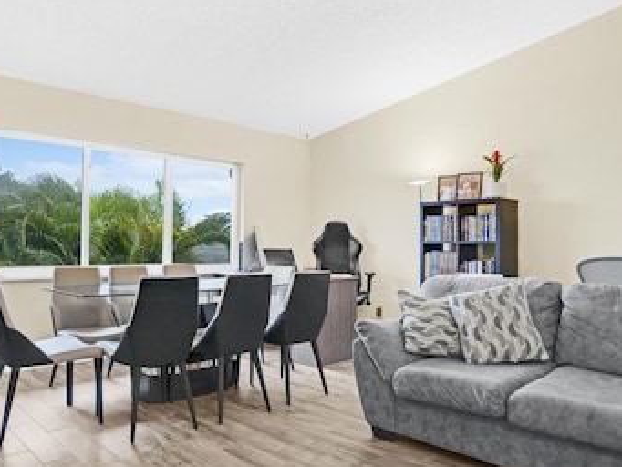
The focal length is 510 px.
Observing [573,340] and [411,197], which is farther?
[411,197]

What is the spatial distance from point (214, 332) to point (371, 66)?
314 cm

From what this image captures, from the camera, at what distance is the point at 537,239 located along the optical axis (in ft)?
16.4

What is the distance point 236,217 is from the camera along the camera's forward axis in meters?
6.08

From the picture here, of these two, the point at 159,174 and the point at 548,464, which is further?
the point at 159,174

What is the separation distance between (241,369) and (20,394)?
1776 millimetres

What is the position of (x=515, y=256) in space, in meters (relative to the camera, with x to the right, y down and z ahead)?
(1.93, 0.22, 5.05)

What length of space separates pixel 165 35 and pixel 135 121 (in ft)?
4.44

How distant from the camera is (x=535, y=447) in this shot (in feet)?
7.66

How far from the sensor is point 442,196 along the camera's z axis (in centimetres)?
538

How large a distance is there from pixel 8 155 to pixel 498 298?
13.3 ft

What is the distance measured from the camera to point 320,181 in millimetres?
6748

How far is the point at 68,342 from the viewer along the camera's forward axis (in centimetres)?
310

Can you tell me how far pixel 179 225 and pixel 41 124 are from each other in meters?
1.77

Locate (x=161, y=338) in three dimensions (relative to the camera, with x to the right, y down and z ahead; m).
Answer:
(-0.86, 0.59, 2.80)

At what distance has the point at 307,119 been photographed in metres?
6.12

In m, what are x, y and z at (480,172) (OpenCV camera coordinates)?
(1.69, -0.62, 5.29)

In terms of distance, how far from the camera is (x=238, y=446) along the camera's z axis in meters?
2.73

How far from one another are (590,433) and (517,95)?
376cm

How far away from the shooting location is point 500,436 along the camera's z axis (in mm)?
2433

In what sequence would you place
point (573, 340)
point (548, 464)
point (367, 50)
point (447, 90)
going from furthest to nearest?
point (447, 90)
point (367, 50)
point (573, 340)
point (548, 464)

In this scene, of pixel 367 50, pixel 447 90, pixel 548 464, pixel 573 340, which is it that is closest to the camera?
pixel 548 464

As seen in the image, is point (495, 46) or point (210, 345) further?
point (495, 46)
